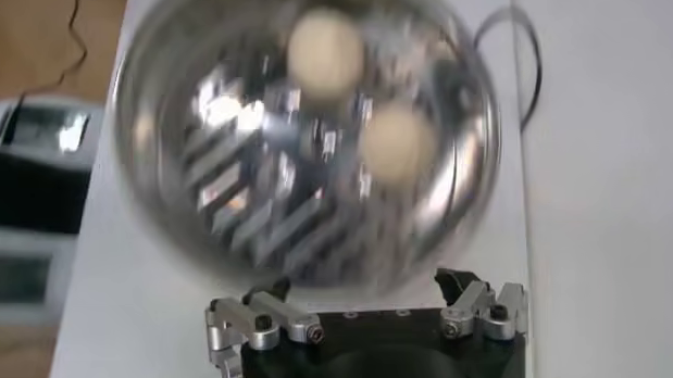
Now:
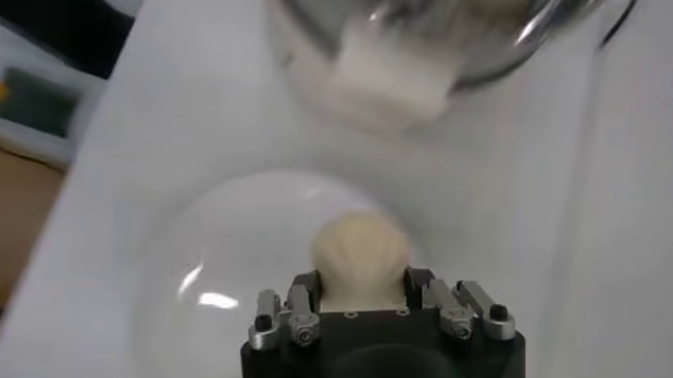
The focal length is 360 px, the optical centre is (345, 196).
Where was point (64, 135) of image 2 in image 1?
[45, 302]
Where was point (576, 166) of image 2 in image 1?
[533, 243]
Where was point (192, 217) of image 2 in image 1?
out of view
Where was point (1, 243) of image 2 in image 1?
out of view
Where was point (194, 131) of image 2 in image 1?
[154, 337]
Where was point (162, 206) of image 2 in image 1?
out of view
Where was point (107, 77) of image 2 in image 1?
[74, 233]
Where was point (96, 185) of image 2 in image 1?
out of view
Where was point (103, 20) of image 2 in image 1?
[59, 182]
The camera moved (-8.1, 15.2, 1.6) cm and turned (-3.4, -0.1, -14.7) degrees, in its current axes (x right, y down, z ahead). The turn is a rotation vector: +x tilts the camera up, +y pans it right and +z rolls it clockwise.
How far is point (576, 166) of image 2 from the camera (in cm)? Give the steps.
Same point in image 1: (533, 243)
Lens distortion: small
Without the rotation = (533, 243) rotated by (3.4, 0.1, 14.7) degrees = (517, 267)
Disparity in y = 267 − 166 = 101 px
Pixels from centre = 267 − 196 = 71 px
Depth = (focal length × move down − pixels from centre × move ahead) ÷ disparity = (360 × 15.2 − 71 × 1.6) ÷ 101 = (5472 − 113.6) ÷ 101 = 5358.4 ÷ 101 = 53.1 cm
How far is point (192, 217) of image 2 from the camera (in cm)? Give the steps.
Same point in image 1: out of view, so can't triangulate
Depth ≈ 38.7 cm
